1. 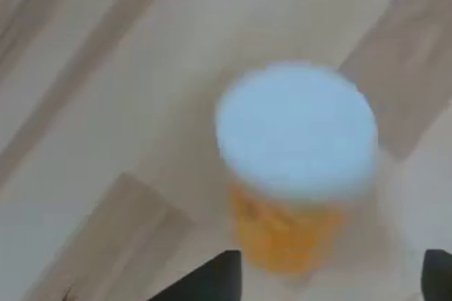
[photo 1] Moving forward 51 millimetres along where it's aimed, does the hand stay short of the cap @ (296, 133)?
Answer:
no
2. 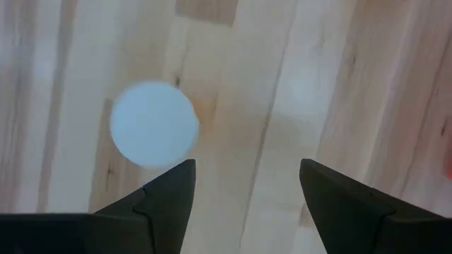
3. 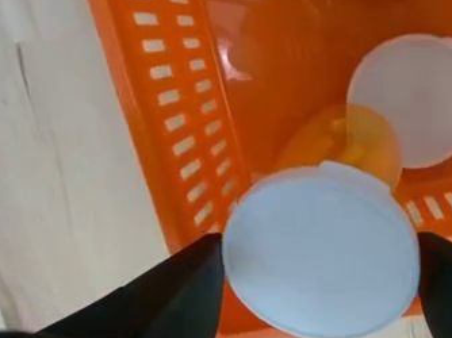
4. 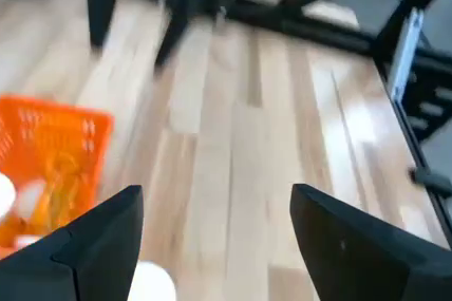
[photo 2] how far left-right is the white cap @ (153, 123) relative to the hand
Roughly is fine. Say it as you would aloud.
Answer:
left by forty-eight millimetres
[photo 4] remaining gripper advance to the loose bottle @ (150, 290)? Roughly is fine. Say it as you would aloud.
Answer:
ninety millimetres
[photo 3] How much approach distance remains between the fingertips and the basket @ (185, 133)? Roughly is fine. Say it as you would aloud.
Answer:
twenty-three millimetres
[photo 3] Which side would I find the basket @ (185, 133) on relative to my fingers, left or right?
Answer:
left
